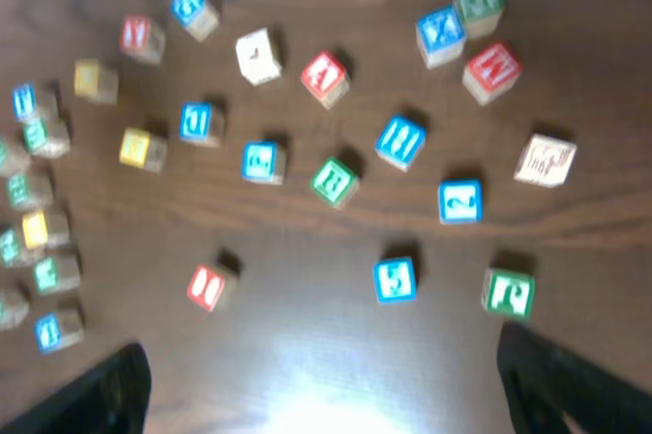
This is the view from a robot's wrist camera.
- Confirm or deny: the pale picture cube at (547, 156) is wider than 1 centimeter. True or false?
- true
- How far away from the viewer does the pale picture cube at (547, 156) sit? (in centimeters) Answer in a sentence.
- The pale picture cube at (547, 156) appears at a camera distance of 29 centimeters.
